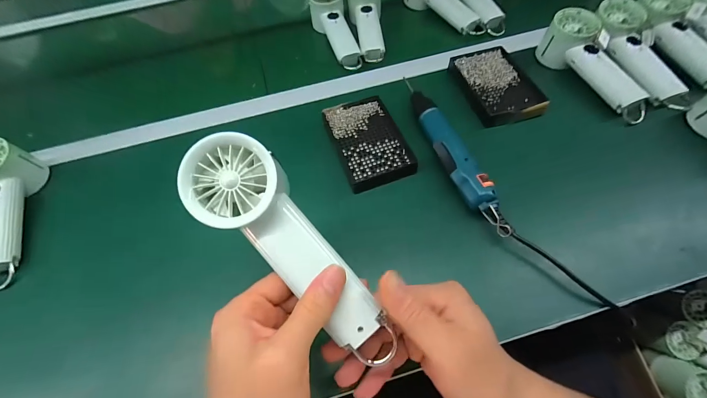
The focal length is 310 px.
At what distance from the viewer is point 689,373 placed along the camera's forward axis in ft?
1.653

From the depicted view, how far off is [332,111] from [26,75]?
986 mm

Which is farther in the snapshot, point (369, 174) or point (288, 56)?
point (288, 56)

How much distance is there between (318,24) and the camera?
58.1 centimetres

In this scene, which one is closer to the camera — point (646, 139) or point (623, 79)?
point (623, 79)

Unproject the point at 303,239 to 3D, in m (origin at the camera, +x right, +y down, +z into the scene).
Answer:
(-0.036, 0.029, 0.220)

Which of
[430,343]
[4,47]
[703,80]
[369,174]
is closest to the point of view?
[430,343]

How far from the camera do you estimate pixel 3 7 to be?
803 mm

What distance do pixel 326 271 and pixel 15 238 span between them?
45.0 cm

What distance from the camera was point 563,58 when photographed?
1.543ft

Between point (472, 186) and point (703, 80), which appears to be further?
point (703, 80)

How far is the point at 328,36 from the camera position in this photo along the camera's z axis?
1.817 ft

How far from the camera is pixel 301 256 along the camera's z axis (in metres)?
0.221

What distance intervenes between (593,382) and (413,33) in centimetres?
68.0

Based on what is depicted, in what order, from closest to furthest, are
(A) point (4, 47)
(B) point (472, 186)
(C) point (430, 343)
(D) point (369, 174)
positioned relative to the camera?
(C) point (430, 343) → (B) point (472, 186) → (D) point (369, 174) → (A) point (4, 47)

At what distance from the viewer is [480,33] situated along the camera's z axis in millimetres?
552

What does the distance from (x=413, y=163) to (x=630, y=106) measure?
30.6 centimetres

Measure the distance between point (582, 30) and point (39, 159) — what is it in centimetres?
81.8

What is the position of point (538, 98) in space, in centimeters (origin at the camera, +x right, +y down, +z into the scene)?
(26.3, -14.2, 43.9)

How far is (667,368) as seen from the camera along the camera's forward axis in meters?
0.532

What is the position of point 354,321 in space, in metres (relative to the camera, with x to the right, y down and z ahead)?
(0.001, 0.085, 0.214)

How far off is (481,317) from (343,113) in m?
0.329

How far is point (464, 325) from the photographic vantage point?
0.205 metres
